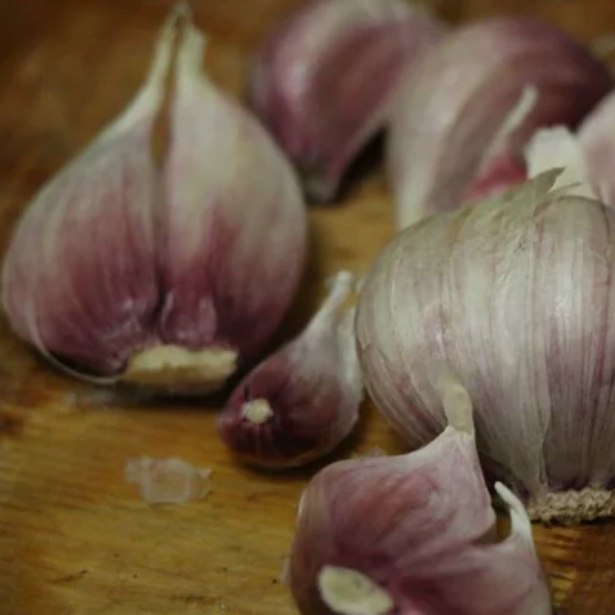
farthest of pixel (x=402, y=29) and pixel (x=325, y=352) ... Pixel (x=402, y=29)
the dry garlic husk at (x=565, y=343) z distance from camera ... 24.3 cm
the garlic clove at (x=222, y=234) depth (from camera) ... 27.6 cm
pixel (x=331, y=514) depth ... 23.4 cm
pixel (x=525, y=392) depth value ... 24.4 cm
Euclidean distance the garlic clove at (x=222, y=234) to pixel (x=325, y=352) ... 2.3 cm
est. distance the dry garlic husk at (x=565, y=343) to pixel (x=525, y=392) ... 0.8 cm
